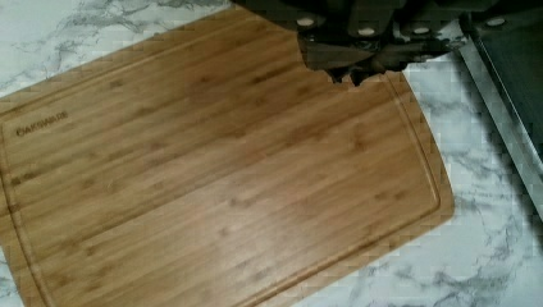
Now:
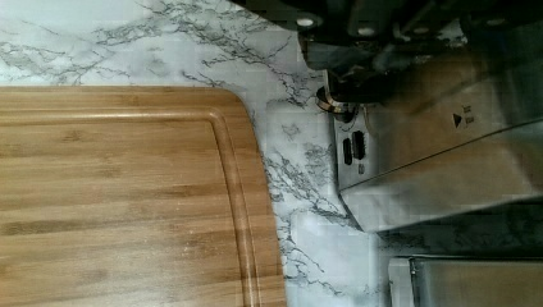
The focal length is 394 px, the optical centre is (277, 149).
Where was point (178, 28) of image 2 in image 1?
out of view
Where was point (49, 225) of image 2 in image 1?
[271, 74]
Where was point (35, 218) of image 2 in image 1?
[263, 73]
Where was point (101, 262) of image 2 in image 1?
[304, 83]
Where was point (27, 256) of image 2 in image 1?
[269, 91]
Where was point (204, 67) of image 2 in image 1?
out of view
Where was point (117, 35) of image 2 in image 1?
out of view
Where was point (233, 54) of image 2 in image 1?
out of view
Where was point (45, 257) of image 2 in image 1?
[277, 89]
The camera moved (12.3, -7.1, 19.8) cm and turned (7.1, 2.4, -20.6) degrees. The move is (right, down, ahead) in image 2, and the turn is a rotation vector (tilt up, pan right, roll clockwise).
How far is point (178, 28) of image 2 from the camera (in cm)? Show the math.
In image 1: out of view, so can't triangulate
Depth ≈ 28.6 cm
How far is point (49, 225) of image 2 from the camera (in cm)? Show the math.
In image 1: (271, 74)
Lens distortion: small
Without the rotation = (271, 74) rotated by (-7.1, -2.4, 20.6) degrees = (273, 122)
Shift in x = 273 − 49 = 224 px
Pixels from centre = 273 − 277 = -4 px
Depth = (focal length × move right − pixels from centre × move ahead) / shift = (394 × 12.3 − (-4) × 19.8) / 224 = (4846.2 − (-79.2)) / 224 = 4925.4 / 224 = 22.0 cm
